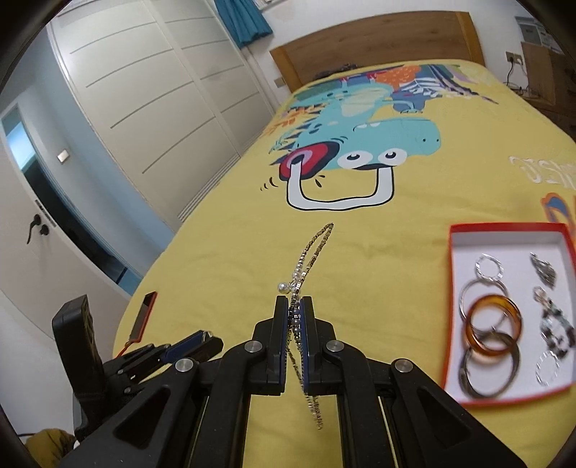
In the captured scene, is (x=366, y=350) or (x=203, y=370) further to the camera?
(x=366, y=350)

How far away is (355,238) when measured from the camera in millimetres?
328

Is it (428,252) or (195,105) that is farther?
(195,105)

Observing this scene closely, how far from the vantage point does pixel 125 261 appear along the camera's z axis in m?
1.211

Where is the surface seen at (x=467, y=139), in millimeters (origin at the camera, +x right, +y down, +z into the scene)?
(412, -252, 358)

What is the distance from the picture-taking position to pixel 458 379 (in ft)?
0.474

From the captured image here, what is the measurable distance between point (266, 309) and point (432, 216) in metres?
0.286

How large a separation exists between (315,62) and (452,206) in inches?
63.96

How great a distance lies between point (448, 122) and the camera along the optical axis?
43.4 cm

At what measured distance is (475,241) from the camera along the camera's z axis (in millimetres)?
214

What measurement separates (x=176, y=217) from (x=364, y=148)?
0.937m

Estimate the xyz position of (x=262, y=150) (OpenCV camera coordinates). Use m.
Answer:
(-0.126, -0.387, 0.837)

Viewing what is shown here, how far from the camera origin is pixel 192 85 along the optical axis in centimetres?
98.9

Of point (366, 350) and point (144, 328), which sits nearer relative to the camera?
point (366, 350)

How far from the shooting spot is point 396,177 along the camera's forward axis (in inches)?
14.44

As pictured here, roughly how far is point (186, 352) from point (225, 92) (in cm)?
163.6

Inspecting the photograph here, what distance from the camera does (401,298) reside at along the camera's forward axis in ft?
0.776

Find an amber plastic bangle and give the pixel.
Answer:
(493, 329)
